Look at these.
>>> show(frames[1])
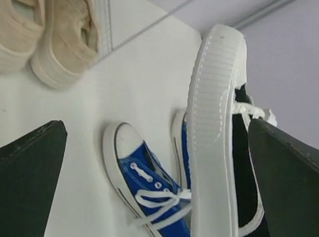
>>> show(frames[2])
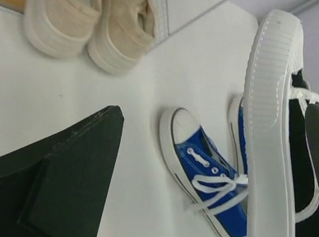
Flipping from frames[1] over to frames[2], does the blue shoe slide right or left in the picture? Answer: right
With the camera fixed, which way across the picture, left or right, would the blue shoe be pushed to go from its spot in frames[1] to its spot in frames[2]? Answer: right
